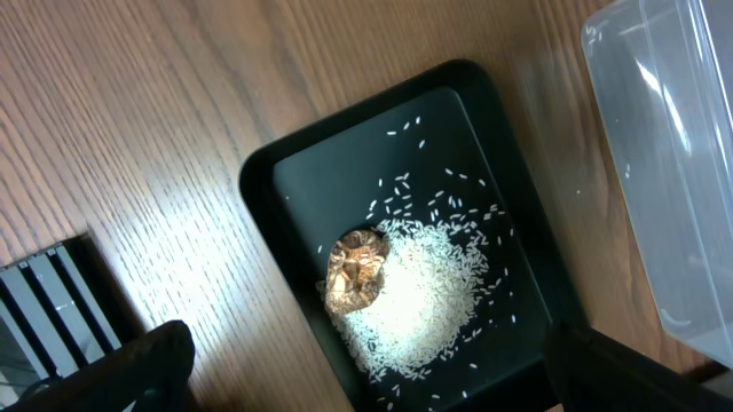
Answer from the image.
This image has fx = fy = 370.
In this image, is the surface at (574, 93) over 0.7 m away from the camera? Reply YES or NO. NO.
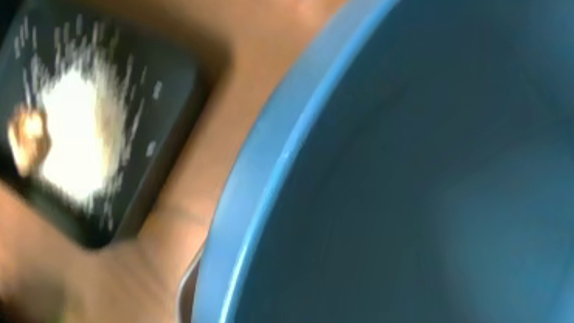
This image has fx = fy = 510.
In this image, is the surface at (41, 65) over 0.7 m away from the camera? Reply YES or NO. NO.
